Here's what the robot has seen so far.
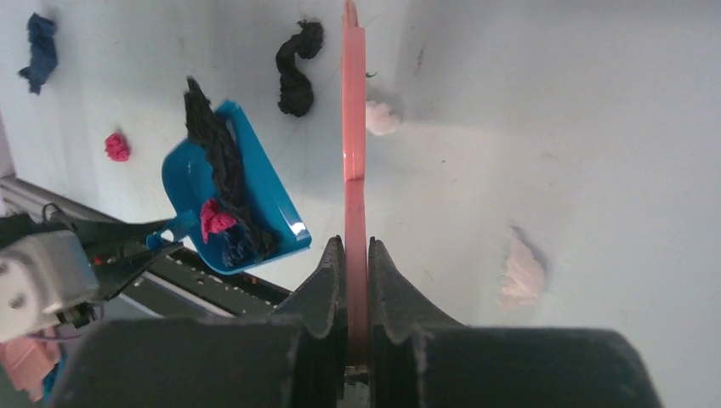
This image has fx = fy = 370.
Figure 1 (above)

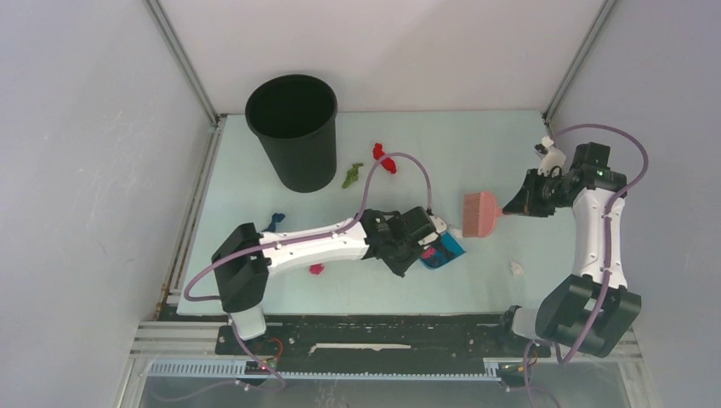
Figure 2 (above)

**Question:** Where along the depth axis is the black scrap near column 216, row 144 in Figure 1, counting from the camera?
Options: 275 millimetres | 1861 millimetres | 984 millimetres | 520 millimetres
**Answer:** 275 millimetres

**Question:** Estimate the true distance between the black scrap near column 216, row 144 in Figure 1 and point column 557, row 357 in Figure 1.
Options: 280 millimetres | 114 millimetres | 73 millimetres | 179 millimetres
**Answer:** 280 millimetres

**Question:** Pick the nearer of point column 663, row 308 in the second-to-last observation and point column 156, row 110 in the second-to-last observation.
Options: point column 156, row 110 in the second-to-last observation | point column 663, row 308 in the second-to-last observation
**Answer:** point column 663, row 308 in the second-to-last observation

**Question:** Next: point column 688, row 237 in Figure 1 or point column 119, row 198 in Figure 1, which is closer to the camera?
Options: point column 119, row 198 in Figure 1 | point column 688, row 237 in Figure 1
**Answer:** point column 688, row 237 in Figure 1

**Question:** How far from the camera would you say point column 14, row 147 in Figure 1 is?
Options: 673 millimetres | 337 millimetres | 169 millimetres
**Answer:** 673 millimetres

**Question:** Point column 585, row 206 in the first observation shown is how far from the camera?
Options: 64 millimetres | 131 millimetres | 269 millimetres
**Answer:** 269 millimetres

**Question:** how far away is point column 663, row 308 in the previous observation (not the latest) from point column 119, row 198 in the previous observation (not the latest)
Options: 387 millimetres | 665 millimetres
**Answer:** 665 millimetres

